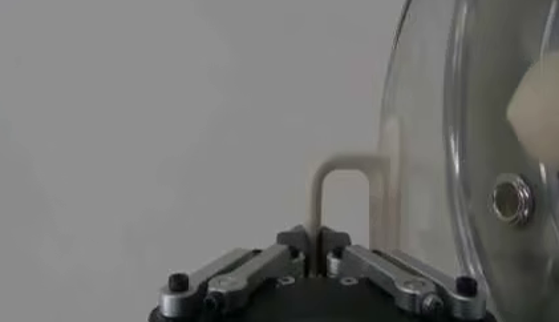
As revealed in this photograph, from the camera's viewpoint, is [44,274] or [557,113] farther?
[44,274]

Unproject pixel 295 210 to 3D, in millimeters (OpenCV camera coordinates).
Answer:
(19, 58, 521)

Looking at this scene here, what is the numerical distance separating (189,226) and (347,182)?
0.639ft

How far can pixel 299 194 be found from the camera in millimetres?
522

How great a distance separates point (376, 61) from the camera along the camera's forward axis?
0.53m

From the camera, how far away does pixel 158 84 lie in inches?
20.84

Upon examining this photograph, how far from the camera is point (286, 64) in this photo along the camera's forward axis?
0.53 meters

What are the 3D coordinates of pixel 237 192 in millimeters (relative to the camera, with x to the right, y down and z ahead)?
(-50, 36, 525)

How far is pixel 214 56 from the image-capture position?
52.9cm

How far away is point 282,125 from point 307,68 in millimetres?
77

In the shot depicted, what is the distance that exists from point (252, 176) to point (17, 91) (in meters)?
0.31

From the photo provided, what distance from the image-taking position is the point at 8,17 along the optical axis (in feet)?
1.74

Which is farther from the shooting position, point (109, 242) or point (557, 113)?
point (109, 242)

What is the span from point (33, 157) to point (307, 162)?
1.086 ft

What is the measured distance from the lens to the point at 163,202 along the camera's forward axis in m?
0.53

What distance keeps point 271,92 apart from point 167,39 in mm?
143

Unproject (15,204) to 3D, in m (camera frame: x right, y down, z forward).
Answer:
(-0.317, 0.051, 0.531)

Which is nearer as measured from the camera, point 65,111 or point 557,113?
point 557,113

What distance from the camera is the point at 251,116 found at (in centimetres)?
52.8

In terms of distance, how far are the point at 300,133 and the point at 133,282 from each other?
26.4 cm

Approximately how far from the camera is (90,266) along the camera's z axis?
1.730 feet
